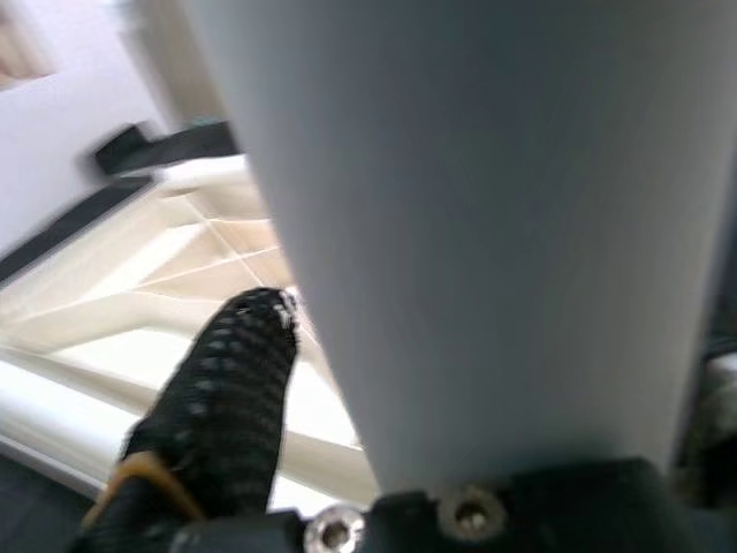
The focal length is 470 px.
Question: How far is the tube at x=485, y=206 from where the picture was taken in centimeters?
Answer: I'd say 4.8 centimetres.

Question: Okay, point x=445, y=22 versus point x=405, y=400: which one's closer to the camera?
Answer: Point x=445, y=22 is in front.

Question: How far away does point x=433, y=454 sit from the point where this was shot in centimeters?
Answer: About 6.9 centimetres.

